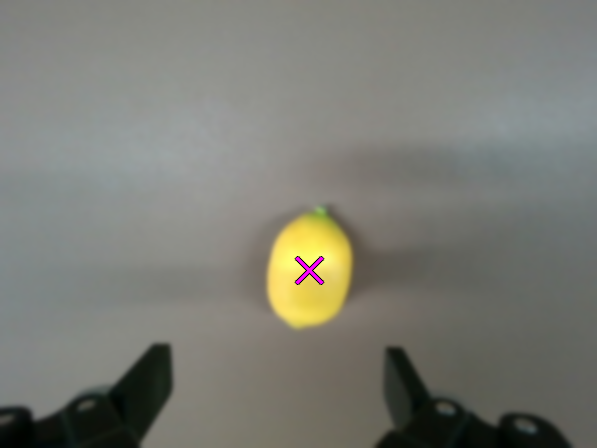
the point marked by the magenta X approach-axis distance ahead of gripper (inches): 4
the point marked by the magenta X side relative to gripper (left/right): right
